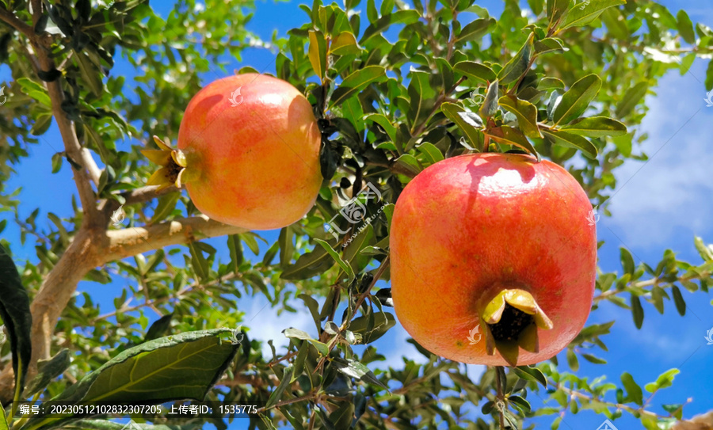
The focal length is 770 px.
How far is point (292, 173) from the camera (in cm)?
44.2
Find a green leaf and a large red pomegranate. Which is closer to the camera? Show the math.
Green leaf: pixel (596, 127), depth ~ 37.6 cm
Large red pomegranate: pixel (493, 259), depth ~ 33.1 cm
Compare the depths: 33.1 < 37.6
Answer: large red pomegranate
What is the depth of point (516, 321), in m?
0.342
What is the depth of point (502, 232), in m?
0.331
